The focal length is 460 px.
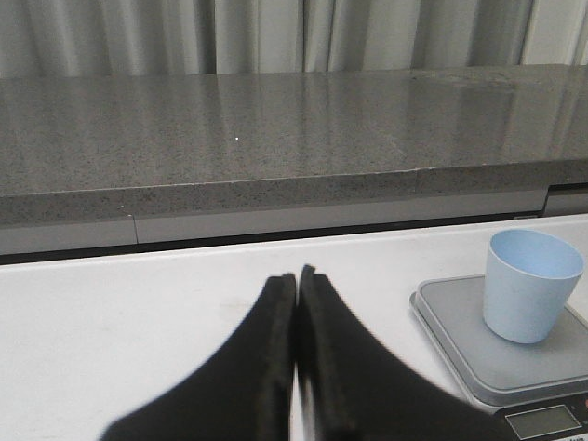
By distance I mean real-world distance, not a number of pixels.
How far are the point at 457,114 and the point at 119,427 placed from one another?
84.3 centimetres

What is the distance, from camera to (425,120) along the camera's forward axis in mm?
784

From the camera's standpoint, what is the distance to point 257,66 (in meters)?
1.122

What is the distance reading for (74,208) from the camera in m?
0.553

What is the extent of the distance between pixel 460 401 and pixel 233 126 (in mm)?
719

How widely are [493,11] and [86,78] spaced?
102.3cm

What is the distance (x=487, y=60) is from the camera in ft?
4.005

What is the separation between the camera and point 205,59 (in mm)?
1087

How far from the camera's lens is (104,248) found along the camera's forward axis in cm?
59.7

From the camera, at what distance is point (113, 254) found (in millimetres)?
605

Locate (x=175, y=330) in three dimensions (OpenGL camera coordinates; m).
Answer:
(-0.122, -0.113, -0.479)

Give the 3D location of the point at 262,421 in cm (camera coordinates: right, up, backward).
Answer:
(-0.4, -2.6, -6.2)

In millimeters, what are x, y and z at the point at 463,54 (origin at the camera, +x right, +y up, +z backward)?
(446, 436, -1185)

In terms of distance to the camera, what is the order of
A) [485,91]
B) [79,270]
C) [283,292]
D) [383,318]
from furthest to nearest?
[485,91] > [79,270] > [383,318] > [283,292]

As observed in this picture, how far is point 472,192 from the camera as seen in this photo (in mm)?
647

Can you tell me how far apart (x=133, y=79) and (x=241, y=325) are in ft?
3.510

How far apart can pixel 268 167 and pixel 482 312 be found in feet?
1.016

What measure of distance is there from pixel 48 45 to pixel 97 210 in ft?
2.237

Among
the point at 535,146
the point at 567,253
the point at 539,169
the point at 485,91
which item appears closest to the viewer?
the point at 567,253

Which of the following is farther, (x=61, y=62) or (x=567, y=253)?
(x=61, y=62)

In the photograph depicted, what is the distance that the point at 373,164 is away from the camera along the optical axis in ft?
2.011

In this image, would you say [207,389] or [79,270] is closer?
[207,389]

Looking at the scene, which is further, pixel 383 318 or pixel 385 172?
pixel 385 172
